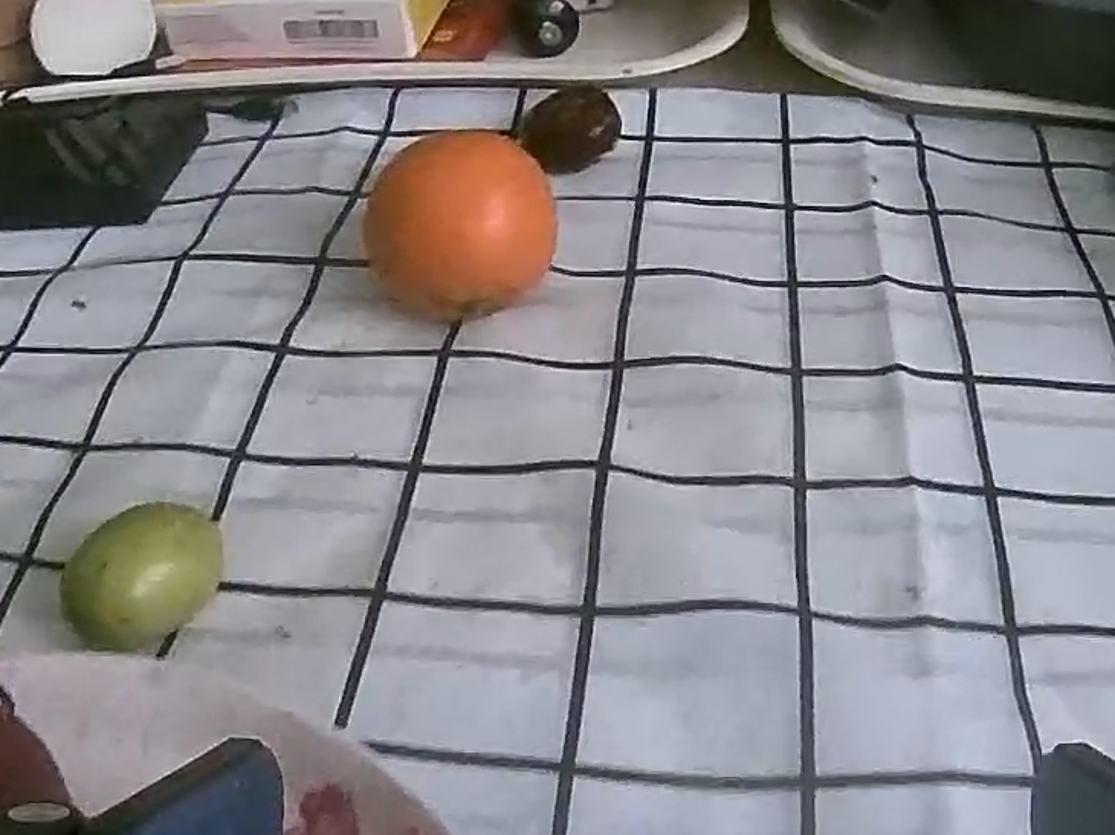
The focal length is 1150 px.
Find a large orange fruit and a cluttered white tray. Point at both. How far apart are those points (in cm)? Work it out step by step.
Large orange fruit: at (458, 228), depth ≈ 28.3 cm
Cluttered white tray: at (678, 8), depth ≈ 43.6 cm
Offset across the image ≈ 13.8 cm
Depth offset = 43.6 - 28.3 = 15.3 cm
Straight-line distance = sqrt(offset across the image^2 + depth offset^2) = sqrt(13.8^2 + 15.3^2) = 20.6 cm
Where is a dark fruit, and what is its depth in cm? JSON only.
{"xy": [578, 125], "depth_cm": 35.4}
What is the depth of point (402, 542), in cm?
25.8
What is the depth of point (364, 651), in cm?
23.7
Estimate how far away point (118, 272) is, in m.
0.329
